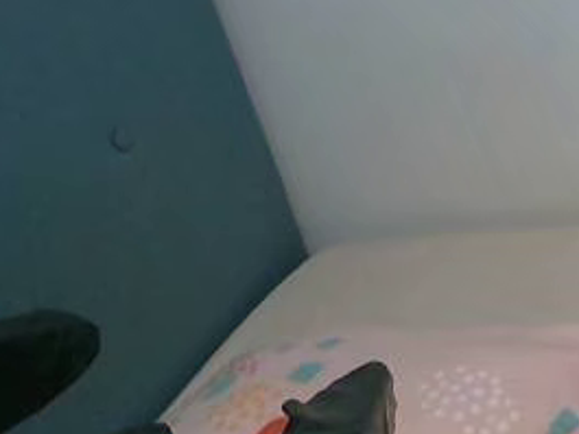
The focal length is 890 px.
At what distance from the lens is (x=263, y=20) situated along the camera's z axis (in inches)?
42.02

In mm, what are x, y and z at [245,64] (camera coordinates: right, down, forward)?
(-49, -182, 1106)

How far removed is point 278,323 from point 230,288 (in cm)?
8.3

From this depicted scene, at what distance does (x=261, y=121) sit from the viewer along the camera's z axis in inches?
44.44

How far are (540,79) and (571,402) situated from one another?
45.3cm

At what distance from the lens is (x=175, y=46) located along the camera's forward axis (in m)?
1.021

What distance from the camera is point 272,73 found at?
3.583 ft

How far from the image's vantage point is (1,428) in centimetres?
20.2

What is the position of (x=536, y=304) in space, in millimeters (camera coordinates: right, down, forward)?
(237, 83, 832)

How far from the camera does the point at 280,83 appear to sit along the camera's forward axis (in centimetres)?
109.5

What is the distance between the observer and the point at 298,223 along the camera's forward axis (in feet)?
3.823

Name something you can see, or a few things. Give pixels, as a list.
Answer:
- blue headboard (3, 125)

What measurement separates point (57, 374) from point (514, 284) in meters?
0.734

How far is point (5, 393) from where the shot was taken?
19.8cm
